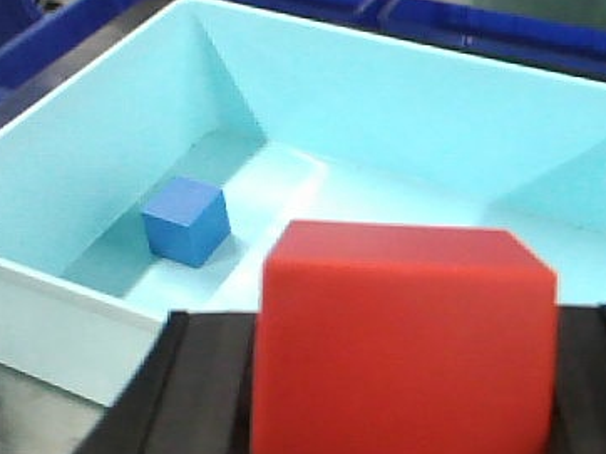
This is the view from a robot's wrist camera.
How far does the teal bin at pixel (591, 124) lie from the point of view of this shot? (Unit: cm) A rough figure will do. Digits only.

47

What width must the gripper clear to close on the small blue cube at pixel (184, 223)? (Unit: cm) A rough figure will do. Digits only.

6

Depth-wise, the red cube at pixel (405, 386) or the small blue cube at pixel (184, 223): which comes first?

red cube

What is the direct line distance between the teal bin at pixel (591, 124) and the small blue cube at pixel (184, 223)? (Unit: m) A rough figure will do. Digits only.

0.24

